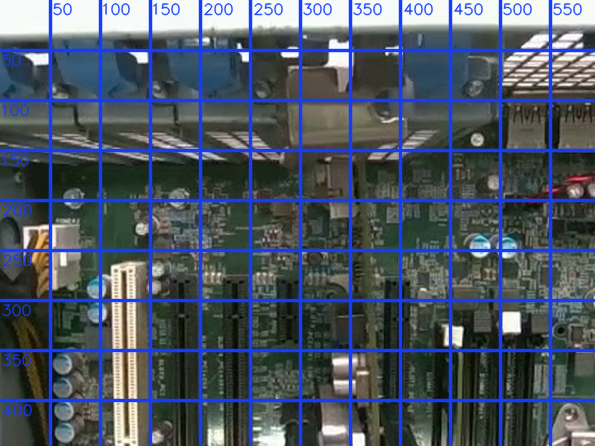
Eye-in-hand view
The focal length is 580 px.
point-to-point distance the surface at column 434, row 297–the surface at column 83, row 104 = 15.0 cm.
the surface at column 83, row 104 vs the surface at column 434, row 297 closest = The surface at column 83, row 104.
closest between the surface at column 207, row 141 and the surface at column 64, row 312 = The surface at column 207, row 141.
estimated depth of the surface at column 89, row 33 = 7.5 cm.
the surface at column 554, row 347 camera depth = 21.8 cm.
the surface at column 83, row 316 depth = 22.9 cm.
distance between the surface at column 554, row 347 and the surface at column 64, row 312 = 19.1 cm.
